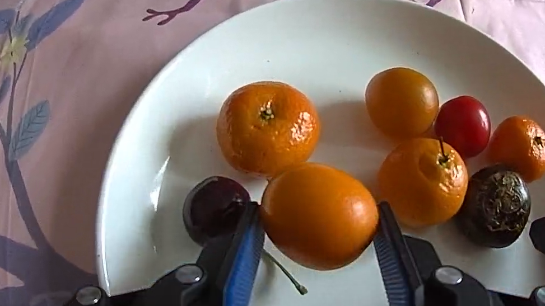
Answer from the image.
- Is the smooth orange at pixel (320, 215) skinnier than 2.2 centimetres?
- nope
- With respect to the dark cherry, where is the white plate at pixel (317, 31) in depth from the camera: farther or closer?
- farther
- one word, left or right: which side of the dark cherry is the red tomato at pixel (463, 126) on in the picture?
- right
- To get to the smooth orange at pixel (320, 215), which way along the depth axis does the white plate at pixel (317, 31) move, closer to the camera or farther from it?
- closer
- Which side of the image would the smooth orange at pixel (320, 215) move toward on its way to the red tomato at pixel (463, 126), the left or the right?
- right
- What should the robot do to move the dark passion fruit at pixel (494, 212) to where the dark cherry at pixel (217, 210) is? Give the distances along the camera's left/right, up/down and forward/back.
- left 12 centimetres, up 1 centimetre, back 1 centimetre
